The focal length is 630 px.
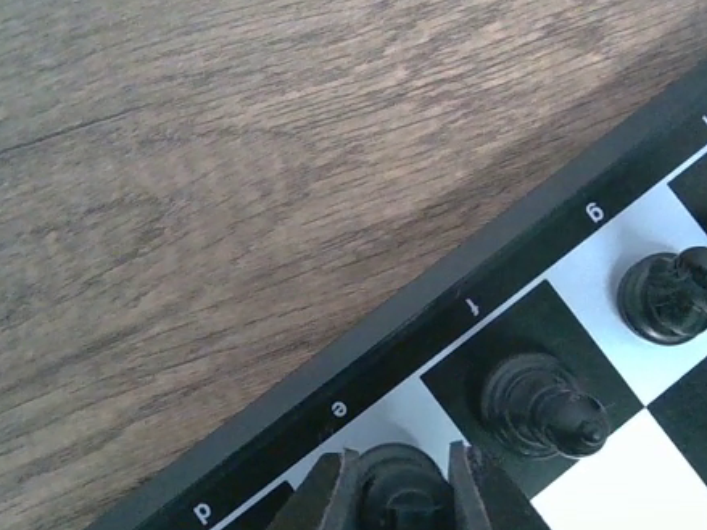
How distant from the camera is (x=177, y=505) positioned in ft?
0.399

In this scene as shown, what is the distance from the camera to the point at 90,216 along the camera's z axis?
0.475ft

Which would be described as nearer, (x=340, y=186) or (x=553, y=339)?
(x=553, y=339)

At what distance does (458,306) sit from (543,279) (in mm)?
18

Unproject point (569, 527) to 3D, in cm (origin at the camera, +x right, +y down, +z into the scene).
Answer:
(4.1, 5.0, 11.8)

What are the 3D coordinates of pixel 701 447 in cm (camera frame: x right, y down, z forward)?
(6.8, 3.6, 11.8)

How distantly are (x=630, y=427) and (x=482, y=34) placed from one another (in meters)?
0.092

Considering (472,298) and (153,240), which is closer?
(472,298)

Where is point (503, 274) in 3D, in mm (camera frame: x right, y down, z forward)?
(29, 2, 122)

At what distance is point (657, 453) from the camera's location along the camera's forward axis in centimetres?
11.8

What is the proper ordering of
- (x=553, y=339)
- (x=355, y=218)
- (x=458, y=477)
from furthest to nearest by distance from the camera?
1. (x=355, y=218)
2. (x=553, y=339)
3. (x=458, y=477)

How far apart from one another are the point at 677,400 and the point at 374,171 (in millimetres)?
79

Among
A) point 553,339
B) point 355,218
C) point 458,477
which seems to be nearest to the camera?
point 458,477

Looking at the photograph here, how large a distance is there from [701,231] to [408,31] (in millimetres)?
78

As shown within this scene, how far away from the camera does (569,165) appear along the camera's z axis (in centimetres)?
12.5

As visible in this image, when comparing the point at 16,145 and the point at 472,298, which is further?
the point at 16,145

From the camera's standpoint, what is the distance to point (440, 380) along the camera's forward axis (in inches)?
4.77

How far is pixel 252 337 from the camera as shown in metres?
0.141

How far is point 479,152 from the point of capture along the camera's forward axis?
0.466ft

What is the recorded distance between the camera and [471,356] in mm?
121

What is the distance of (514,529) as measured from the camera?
0.065 m

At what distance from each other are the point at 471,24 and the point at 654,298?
0.076 meters

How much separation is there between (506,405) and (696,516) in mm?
46
